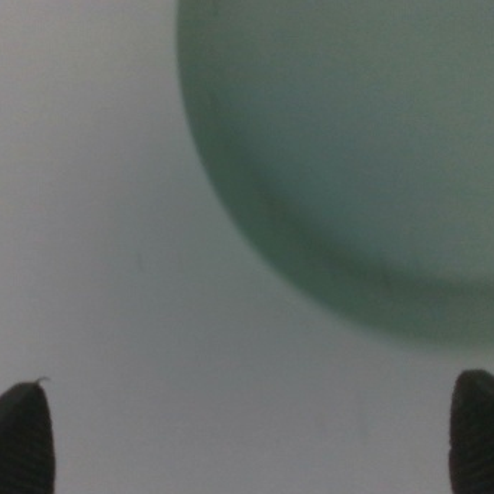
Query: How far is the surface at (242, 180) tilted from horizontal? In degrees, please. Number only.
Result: 20
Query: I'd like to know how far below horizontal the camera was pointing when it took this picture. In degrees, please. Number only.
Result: 86
